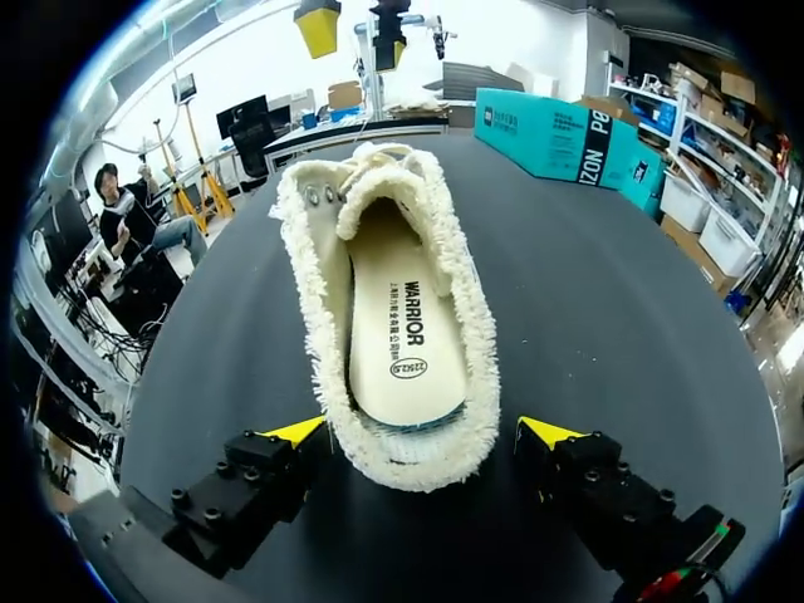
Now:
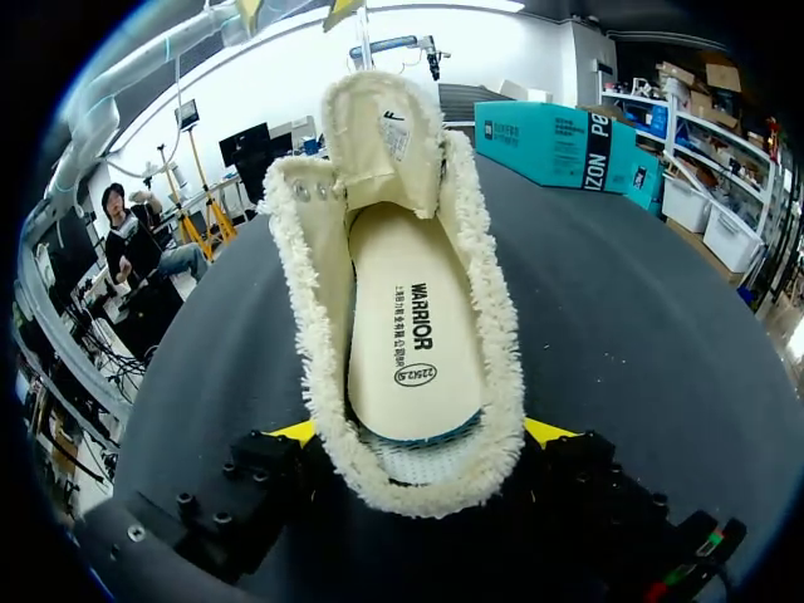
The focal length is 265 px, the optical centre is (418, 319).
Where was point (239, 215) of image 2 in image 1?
[234, 187]
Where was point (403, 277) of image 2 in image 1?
[398, 276]
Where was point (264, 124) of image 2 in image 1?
[262, 97]
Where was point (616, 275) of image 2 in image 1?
[599, 275]
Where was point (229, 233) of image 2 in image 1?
[223, 205]
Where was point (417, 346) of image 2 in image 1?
[410, 341]
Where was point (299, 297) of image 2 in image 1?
[309, 303]
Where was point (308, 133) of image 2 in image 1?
[307, 106]
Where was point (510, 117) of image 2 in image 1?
[510, 106]
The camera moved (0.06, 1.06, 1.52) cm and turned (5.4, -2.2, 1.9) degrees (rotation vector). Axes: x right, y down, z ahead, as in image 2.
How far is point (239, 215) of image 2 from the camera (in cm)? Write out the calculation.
In image 1: (234, 187)
Lens distortion: too large to triangulate
Depth by eye ≈ 275.8 cm
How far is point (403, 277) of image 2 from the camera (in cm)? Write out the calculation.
In image 1: (398, 276)
Lens distortion: small
Corrected for the turn = (398, 276) rotated by (-5.4, 2.2, -1.9) degrees = (407, 302)
Parallax in y = 302 - 277 = 25 px
Pixels from centre = 302 - 319 = -17 px
Depth = (focal length * move down - pixels from centre * move ahead) / parallax = (265 * 1.06 - (-17) * 1.52) / 25 = (280.9 - (-25.84)) / 25 = 306.74 / 25 = 12.3 cm
